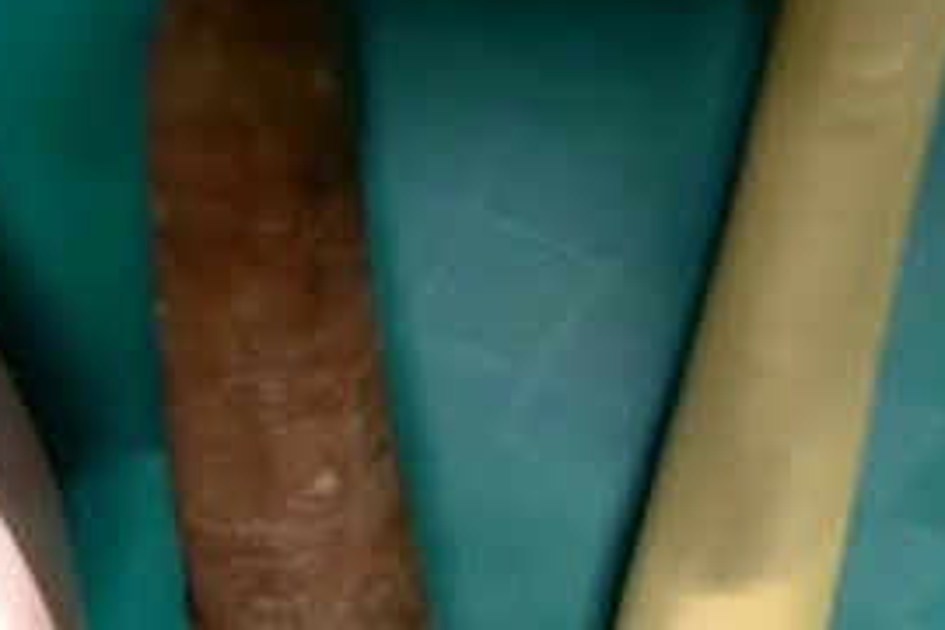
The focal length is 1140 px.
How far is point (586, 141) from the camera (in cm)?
8.8
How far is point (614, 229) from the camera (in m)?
0.093
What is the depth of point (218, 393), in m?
0.083
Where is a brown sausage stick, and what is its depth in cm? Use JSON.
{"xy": [309, 621], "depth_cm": 9.2}
